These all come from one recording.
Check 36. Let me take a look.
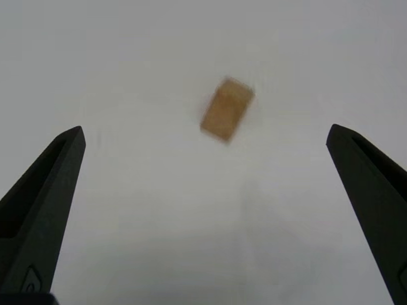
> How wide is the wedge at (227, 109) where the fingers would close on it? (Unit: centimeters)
2.6 centimetres
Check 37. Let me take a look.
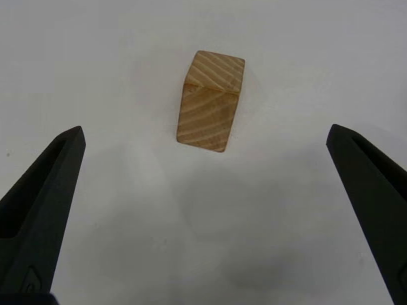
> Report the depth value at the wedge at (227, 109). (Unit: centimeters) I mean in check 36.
22.9 centimetres
